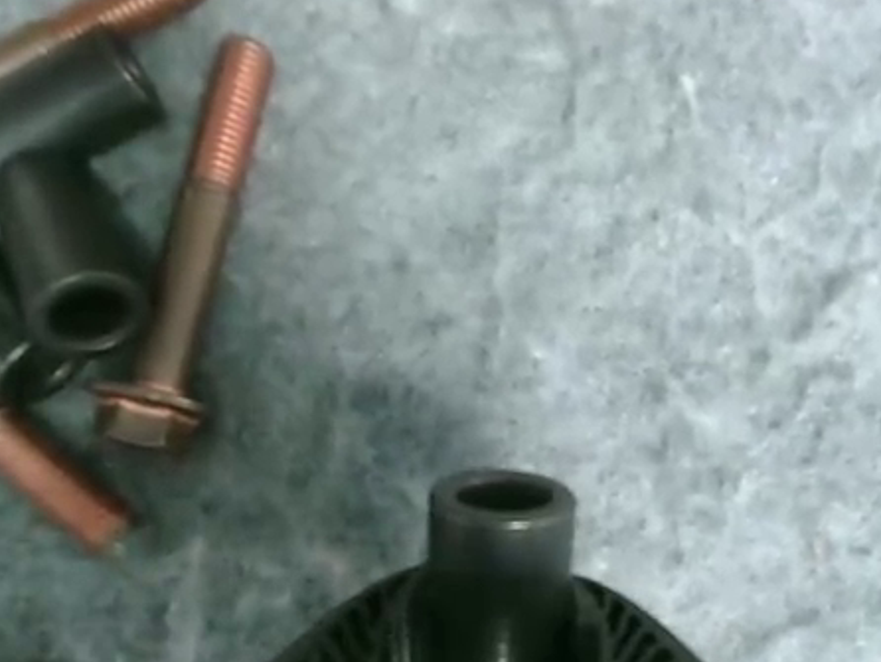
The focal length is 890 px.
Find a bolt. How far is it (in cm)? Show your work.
Location: (151, 410)
Endpoints: (134, 443), (274, 62)
Size in the image = √((274 − 134)² + (443 − 62)²) = 406 px
Actual size ≈ 7.2 cm
Depth = focal length × actual size / size in the image = 890 × 7.2 / 406 = 15.8 cm
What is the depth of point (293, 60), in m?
0.163
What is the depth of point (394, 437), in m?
0.153
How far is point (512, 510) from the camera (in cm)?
11.4
